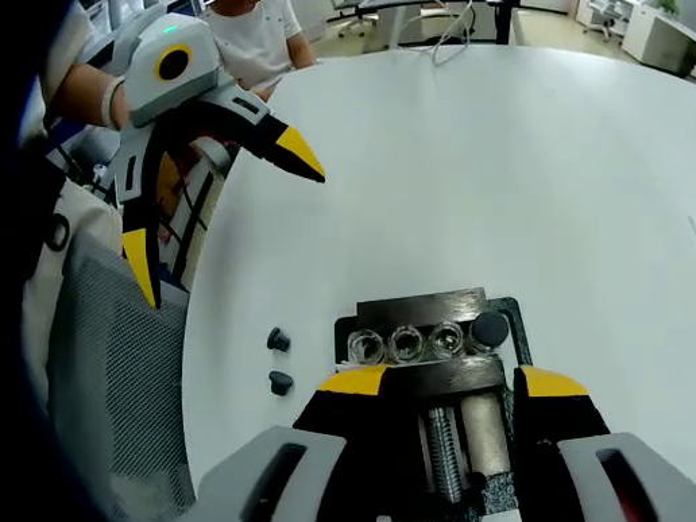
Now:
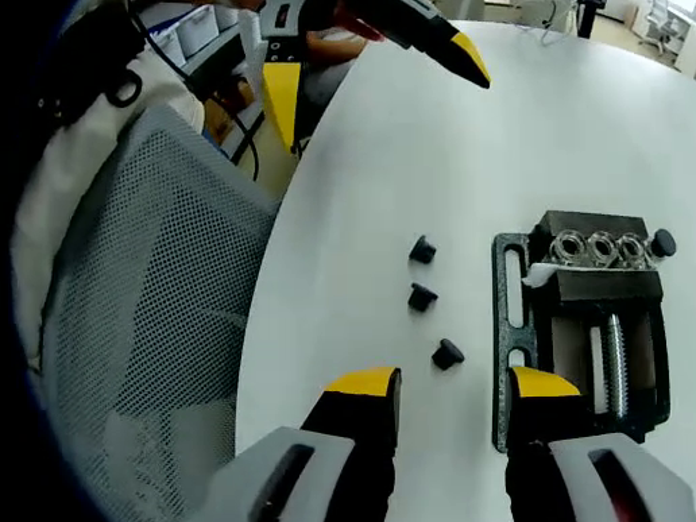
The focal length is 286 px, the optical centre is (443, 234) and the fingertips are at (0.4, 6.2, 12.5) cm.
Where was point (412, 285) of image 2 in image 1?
[271, 374]
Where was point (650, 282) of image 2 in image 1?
[479, 370]
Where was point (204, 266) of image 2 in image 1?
[144, 359]
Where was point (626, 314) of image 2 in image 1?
[453, 405]
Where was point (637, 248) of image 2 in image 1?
[458, 335]
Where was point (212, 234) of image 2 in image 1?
[145, 332]
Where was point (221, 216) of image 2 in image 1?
[148, 317]
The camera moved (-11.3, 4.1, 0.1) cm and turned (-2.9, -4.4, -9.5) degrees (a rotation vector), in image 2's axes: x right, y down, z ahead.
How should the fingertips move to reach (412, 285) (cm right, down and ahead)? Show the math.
In image 1: (271, 374)
Lens distortion: too large to triangulate
Depth ≈ 18.3 cm
Right of the camera = (x - centre x) × depth / focal length = (412 - 443) × 18.3 / 286 = -2.0 cm
Down from the camera = (y - centre y) × depth / focal length = (285 - 234) × 18.3 / 286 = 3.3 cm
Offset = (right, down, depth) - fingertips = (-2.0, 3.3, 18.3) - (0.4, 6.2, 12.5) = (-2.4, -2.9, 5.8) cm
If I closed now, would that point be between the fingertips? no
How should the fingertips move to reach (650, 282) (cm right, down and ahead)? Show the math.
In image 1: (479, 370)
Lens distortion: too large to triangulate
Depth ≈ 14.7 cm
Right of the camera ≈ 13.3 cm
Down from the camera ≈ 3.1 cm
Offset = (right, down, depth) - fingertips = (13.3, 3.1, 14.7) - (0.4, 6.2, 12.5) = (12.9, -3.1, 2.2) cm
If I closed now, would that point be between the fingertips? no
